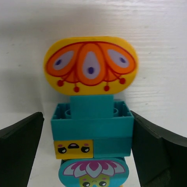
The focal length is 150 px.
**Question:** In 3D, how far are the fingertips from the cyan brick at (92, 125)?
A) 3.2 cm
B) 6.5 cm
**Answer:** A)

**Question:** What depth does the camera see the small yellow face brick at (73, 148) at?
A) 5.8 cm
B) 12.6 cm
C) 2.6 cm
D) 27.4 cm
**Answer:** B)

